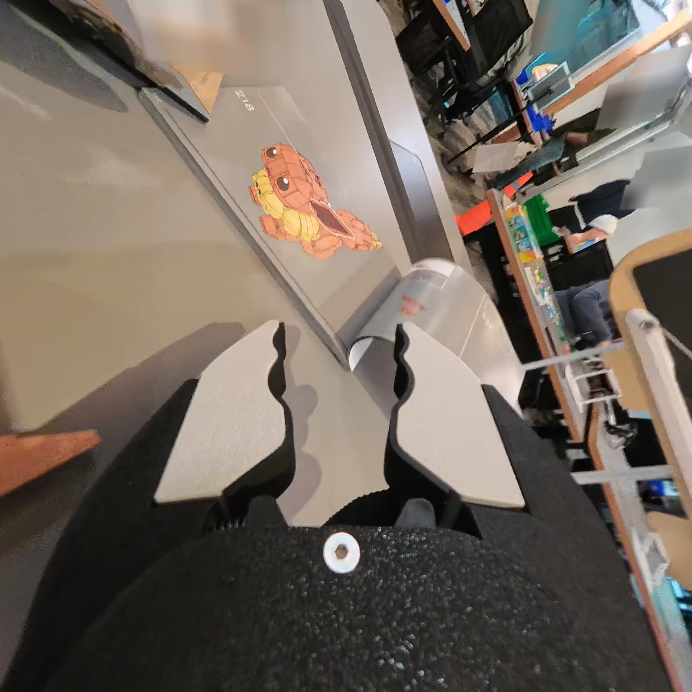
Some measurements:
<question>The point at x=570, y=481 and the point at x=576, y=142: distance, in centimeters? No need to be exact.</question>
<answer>Somewhere around 480 centimeters.</answer>
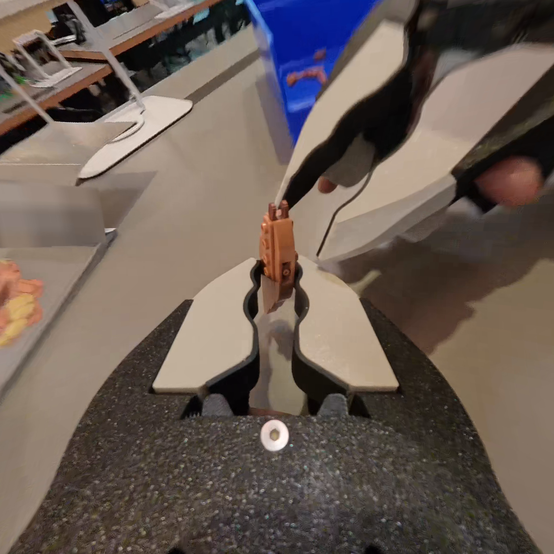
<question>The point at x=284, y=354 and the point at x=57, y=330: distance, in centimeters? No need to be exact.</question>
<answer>Somewhere around 20 centimeters.</answer>
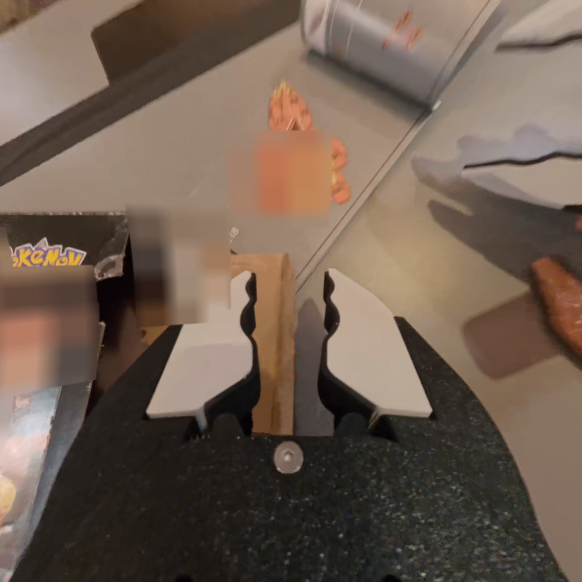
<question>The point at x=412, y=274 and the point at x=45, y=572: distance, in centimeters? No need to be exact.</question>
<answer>Somewhere around 20 centimeters.</answer>
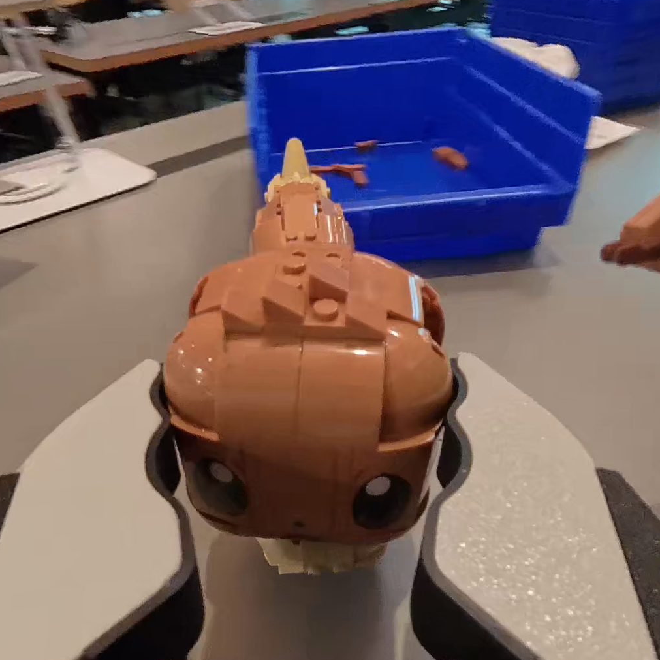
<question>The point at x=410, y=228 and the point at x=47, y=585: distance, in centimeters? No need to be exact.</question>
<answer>Somewhere around 33 centimeters.</answer>
